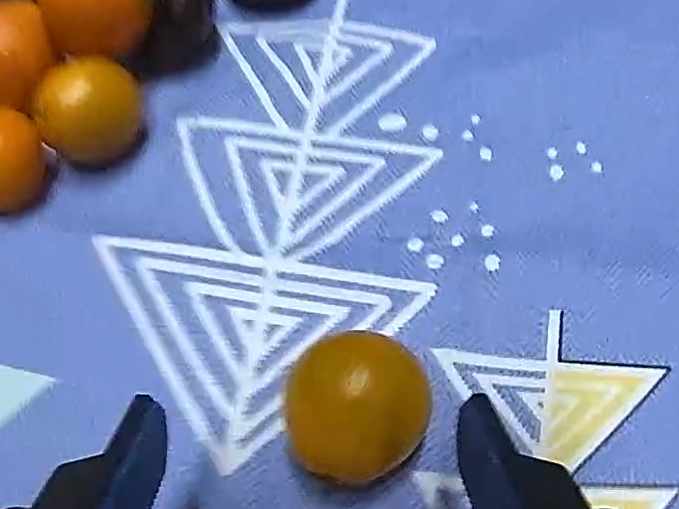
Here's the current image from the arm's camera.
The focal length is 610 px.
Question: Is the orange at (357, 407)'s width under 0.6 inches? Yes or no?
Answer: No.

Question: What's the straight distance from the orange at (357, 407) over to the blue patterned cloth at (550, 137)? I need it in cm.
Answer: 12.2 centimeters.

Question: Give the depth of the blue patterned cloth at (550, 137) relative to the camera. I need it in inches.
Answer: 7.8 inches.

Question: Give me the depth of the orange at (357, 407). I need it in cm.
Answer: 13.1 centimeters.

